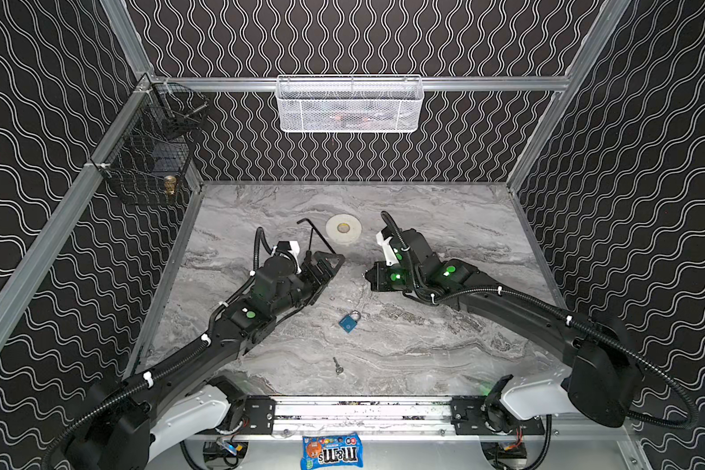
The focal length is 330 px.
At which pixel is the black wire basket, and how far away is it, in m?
(149, 162), 0.952 m
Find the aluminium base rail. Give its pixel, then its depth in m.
(295, 416), 0.769 m
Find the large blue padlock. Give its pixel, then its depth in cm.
(350, 321), 88.3 cm
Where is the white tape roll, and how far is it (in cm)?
(344, 229), 109.1 cm
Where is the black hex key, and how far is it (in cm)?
(306, 219), 111.6 cm
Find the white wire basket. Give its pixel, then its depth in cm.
(366, 105), 61.7 cm
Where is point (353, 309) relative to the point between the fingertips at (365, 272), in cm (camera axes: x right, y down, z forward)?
-2.6, 11.8, 9.7
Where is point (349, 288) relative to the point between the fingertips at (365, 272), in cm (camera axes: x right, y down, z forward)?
-3.6, 6.9, 13.9
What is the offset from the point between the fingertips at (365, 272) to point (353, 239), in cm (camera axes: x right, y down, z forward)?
-1.9, -6.9, 23.4
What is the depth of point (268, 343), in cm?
86.3
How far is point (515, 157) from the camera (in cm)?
116.8
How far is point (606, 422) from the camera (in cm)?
44.4
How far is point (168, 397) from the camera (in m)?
0.452
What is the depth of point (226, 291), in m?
0.957
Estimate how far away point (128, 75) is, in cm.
87.8
